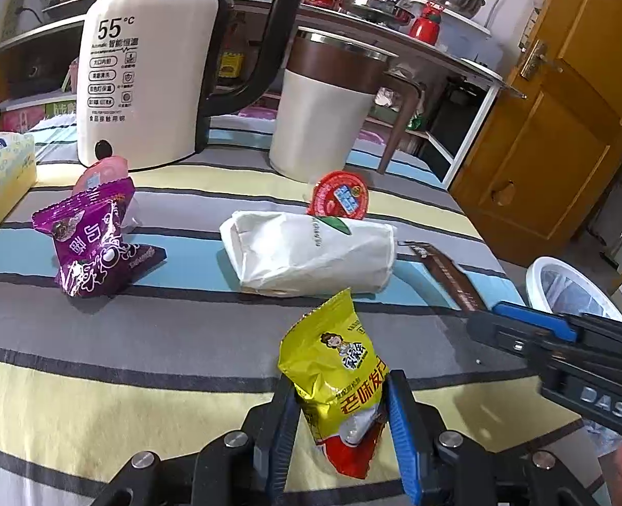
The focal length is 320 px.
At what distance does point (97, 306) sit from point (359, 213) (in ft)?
0.611

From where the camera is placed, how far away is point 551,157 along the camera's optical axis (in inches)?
39.50

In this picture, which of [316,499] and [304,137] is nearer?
[316,499]

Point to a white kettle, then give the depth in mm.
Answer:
(153, 55), 191 mm

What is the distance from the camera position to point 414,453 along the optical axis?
2.58 inches

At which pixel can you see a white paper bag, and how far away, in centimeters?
(313, 250), 15.6 centimeters

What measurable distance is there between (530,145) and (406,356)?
4.146 feet

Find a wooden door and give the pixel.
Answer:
(580, 101)

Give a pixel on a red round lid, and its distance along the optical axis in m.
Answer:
(341,194), 0.223 m

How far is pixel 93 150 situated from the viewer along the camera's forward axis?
224 mm

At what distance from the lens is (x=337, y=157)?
0.282 m

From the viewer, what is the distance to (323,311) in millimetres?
113

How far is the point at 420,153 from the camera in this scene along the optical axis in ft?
4.150

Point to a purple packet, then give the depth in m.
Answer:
[92, 245], 0.131 m

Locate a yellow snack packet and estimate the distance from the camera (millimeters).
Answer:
(336, 374), 97 millimeters

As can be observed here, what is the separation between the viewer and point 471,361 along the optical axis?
168 millimetres

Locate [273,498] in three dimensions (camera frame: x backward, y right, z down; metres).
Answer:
(-0.060, -0.011, 0.059)

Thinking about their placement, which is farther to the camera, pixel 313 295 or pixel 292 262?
pixel 313 295

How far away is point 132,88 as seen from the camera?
200 mm

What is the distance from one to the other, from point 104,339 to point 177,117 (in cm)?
20.0

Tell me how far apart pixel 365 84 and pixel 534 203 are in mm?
1328

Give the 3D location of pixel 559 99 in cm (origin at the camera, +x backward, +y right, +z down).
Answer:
(-83.6, 92.0, -64.6)

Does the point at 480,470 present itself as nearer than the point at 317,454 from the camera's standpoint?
Yes
